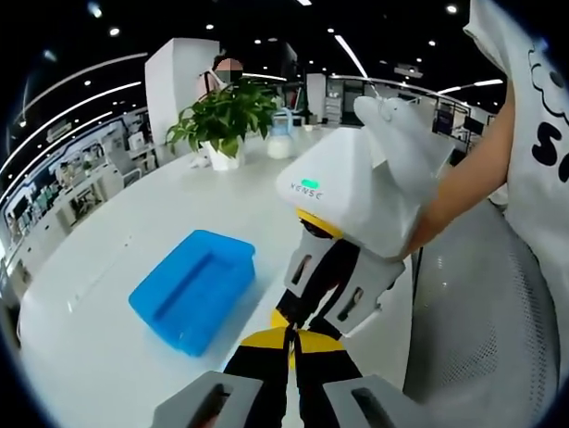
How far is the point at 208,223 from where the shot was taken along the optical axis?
1.373 ft

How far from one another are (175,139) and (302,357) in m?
0.69

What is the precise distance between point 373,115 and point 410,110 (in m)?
0.02

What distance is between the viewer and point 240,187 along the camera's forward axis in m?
0.56

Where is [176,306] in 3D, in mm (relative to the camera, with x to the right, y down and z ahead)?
(-165, 133, 237)

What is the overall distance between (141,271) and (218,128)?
476mm

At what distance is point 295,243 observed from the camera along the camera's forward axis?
1.132 ft

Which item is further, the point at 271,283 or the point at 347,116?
the point at 347,116

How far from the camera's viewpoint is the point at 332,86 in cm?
475.6

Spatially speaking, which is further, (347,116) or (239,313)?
(347,116)

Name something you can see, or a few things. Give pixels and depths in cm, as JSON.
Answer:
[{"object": "potted plant", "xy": [225, 122], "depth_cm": 49.7}, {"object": "container", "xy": [192, 291], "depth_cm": 26.1}]

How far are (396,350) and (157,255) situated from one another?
1.460 ft

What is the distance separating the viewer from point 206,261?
31.1cm

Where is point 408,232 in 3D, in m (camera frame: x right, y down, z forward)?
(0.064, 0.008, 0.087)

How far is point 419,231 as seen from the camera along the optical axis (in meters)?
0.12

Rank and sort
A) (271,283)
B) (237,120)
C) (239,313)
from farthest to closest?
(237,120), (271,283), (239,313)

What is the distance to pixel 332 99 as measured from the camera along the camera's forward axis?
4922mm

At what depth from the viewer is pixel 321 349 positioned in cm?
7.6
